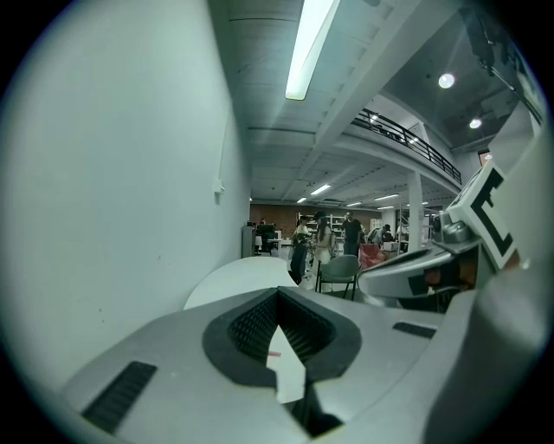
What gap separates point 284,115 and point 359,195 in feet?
16.314

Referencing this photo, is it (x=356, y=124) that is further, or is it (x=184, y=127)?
(x=356, y=124)

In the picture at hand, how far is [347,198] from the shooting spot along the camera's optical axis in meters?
5.294

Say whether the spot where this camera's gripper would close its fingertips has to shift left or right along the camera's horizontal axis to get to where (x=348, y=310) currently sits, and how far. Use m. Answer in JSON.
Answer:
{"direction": "right", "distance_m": 0.031}

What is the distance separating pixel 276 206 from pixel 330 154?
3081 mm

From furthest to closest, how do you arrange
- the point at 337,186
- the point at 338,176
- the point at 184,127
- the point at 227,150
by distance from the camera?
the point at 337,186 → the point at 338,176 → the point at 227,150 → the point at 184,127

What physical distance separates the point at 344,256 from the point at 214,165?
1.465m

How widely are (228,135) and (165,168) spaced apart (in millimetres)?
811

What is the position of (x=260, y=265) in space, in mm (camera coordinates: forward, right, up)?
(1017, -123, -346)

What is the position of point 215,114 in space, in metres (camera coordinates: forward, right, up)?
(0.635, -0.382, 0.681)

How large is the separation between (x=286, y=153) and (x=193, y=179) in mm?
2496

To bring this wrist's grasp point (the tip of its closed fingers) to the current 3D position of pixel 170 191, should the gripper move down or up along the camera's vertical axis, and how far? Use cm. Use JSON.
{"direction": "up", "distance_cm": 16.9}

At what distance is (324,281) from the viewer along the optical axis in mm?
1510

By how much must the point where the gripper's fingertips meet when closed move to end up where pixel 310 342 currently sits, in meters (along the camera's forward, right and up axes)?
(-0.050, 0.012, -0.018)

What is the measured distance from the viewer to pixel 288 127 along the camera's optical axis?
1.797 m

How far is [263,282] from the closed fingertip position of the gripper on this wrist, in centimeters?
67.8

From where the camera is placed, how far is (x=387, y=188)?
168.82 inches

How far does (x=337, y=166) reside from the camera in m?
3.120

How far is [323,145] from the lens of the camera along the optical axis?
1858mm

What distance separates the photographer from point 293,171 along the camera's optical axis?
3.530m

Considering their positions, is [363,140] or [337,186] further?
[337,186]

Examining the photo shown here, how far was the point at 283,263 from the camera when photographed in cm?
111.3

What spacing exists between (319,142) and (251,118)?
3.554ft

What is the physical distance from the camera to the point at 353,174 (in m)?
3.493

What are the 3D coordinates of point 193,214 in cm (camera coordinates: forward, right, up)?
(57.5, -40.3, 4.0)

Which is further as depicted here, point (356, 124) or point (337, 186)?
point (337, 186)

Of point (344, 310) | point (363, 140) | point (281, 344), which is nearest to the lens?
point (344, 310)
